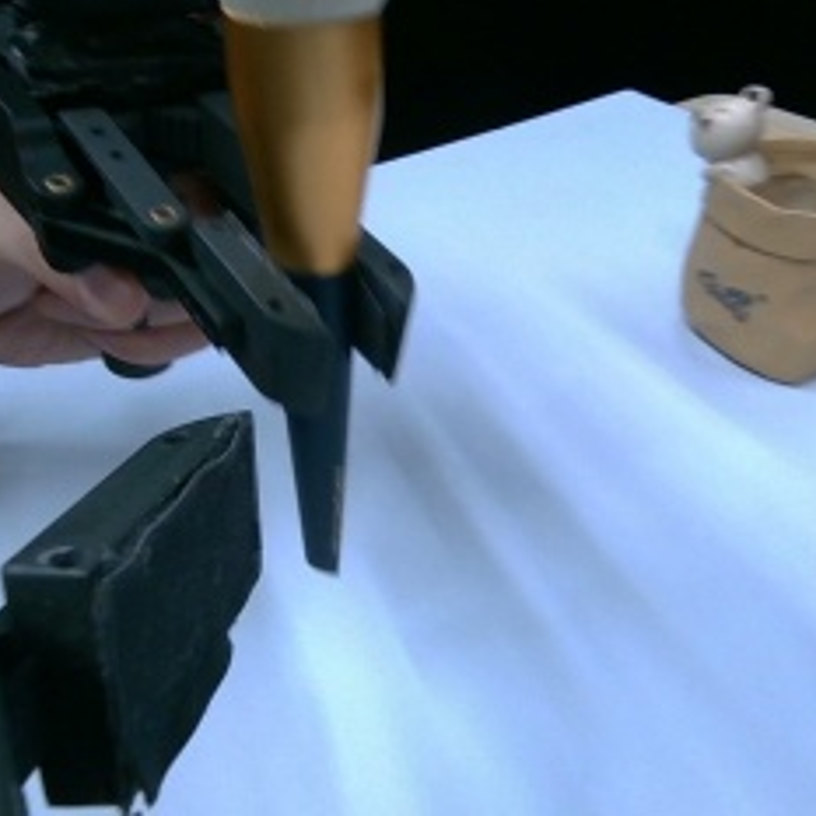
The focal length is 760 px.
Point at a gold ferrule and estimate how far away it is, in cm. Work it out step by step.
Location: (302, 68)
Edges: (302, 26), (302, 271)
Size in pixels = 271 - 26 = 245 px
Physical size ≈ 4.7 cm
Distance from the camera = focal length × physical size / size in pixels = 760 × 4.7 / 245 = 14.6 cm
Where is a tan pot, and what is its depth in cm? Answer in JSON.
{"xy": [796, 243], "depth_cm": 27.4}
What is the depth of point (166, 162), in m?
0.201
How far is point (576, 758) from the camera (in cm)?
20.5
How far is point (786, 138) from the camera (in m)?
0.317
